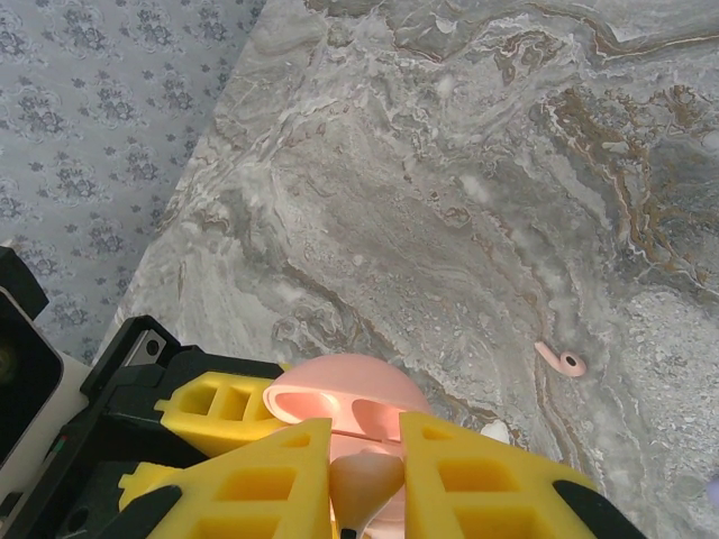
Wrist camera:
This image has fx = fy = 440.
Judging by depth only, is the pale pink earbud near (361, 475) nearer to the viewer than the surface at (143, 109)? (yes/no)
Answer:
Yes.
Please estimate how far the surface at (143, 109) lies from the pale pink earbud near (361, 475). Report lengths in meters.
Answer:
0.653
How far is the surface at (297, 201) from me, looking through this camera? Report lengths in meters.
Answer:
0.454
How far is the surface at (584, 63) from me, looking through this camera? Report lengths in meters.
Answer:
0.317
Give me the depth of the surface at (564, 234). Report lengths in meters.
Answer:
0.289
